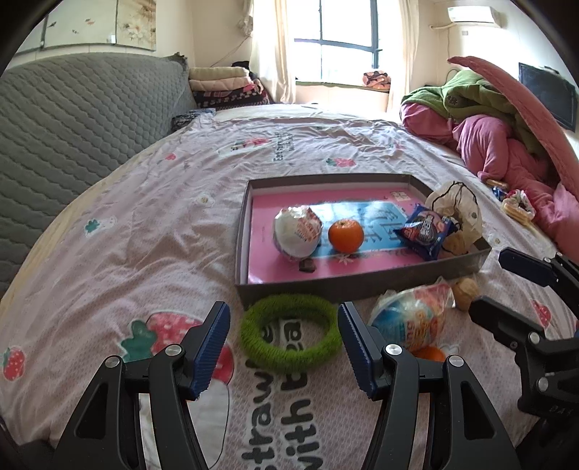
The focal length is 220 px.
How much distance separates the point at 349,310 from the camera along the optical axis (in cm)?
10.6

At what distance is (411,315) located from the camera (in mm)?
135

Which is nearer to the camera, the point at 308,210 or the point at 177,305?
the point at 177,305

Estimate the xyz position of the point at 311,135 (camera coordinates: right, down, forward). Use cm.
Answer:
(8.1, -35.8, 64.4)

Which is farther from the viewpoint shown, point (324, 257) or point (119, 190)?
point (119, 190)

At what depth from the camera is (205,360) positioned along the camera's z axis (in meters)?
0.076

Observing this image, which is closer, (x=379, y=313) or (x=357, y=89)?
(x=379, y=313)

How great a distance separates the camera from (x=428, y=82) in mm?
2015

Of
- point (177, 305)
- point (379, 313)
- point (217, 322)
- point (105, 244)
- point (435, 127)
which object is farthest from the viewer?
point (435, 127)

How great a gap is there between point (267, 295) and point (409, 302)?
113mm

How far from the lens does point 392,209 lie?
0.318 metres

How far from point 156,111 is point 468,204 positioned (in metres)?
1.317

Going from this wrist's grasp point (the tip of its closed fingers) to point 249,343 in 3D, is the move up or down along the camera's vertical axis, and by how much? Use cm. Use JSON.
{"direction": "down", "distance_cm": 3.5}

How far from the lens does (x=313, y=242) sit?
221mm

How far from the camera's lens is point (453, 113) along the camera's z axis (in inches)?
24.05

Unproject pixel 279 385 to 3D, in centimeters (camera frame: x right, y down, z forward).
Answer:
(-0.5, 10.3, 14.4)

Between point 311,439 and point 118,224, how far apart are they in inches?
15.99

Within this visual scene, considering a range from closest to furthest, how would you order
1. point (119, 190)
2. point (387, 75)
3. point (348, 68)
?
point (119, 190), point (387, 75), point (348, 68)

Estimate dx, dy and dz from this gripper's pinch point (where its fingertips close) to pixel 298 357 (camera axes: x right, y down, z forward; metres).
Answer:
(0.009, 0.041, 0.011)

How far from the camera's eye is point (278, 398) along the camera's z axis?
136 mm

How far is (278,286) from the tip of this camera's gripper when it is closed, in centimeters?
4.9

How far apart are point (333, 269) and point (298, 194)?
0.568 ft

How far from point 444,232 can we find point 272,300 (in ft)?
0.669

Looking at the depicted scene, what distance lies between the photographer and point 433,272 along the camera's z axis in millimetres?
192

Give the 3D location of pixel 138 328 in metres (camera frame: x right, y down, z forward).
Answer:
(-0.142, 0.078, 0.171)

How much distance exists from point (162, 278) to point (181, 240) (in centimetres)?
6.7

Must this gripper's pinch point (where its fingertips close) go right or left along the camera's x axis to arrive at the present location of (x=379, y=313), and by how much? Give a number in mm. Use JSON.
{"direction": "right", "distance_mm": 69}
